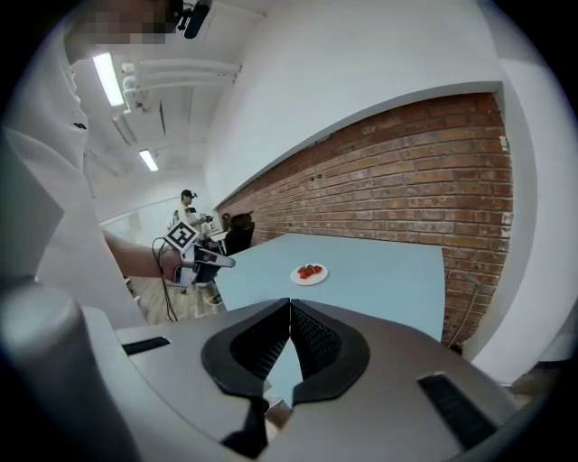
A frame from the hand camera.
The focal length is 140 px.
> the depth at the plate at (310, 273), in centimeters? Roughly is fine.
54 centimeters
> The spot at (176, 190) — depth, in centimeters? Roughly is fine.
354 centimeters
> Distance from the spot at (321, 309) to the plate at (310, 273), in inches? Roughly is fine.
18 inches
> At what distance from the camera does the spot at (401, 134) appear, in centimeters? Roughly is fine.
47 centimeters
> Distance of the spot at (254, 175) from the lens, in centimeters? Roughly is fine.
140 centimeters
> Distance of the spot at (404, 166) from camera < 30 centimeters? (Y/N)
N
